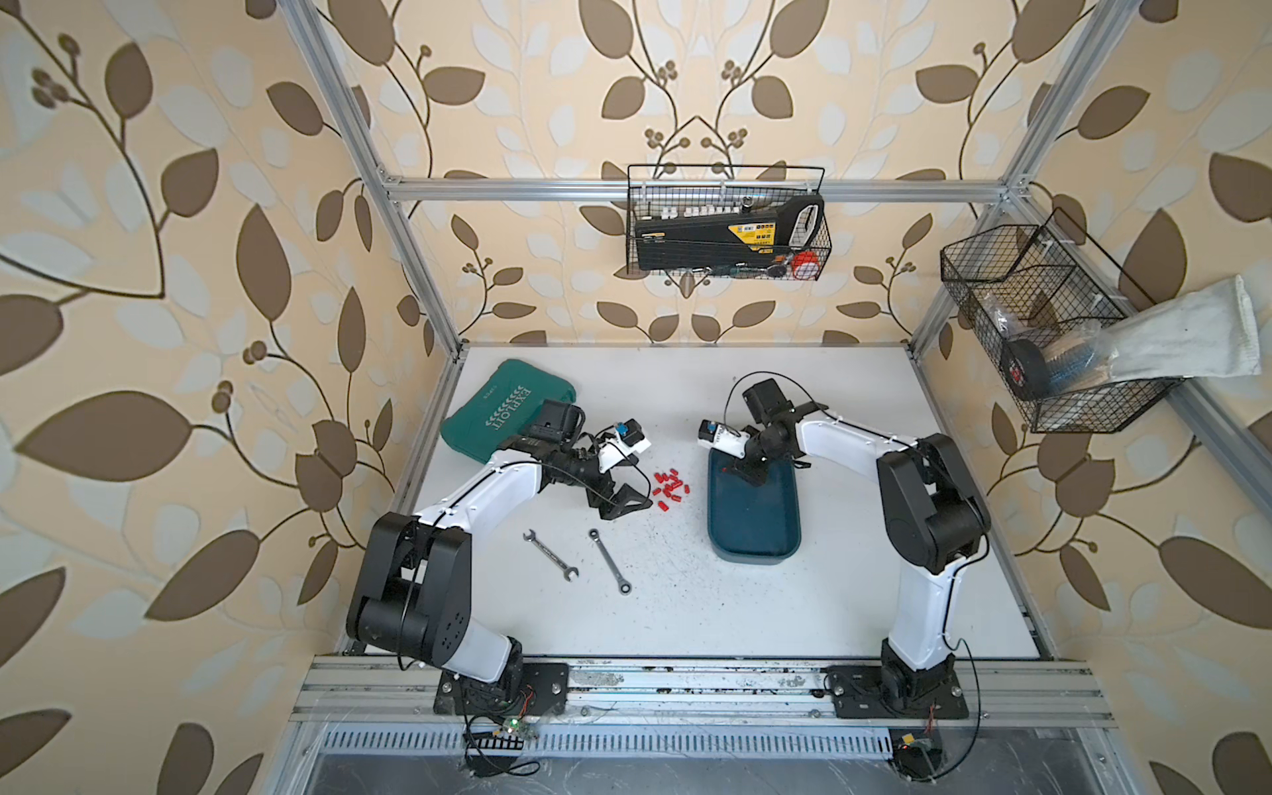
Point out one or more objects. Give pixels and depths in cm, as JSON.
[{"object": "black tape roll", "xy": [1025, 368], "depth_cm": 67.8}, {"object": "black yellow tool case", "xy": [756, 236], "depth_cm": 84.9}, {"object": "aluminium base rail", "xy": [601, 697], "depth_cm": 75.6}, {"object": "red round tape measure", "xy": [805, 264], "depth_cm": 87.8}]
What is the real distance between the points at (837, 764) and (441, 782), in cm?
56.1
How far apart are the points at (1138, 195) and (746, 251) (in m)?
0.557
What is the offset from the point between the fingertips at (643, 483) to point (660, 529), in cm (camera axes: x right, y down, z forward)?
3.0, 10.3, 8.3
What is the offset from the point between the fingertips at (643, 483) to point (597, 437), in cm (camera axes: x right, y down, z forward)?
-7.0, -8.8, -8.8
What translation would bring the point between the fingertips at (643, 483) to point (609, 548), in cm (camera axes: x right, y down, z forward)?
-6.5, 13.1, 5.8
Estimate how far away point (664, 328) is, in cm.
122.8
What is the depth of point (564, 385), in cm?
109.1
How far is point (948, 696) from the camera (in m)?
0.746
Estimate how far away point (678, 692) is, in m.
0.763
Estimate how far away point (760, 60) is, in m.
0.785
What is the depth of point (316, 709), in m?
0.742
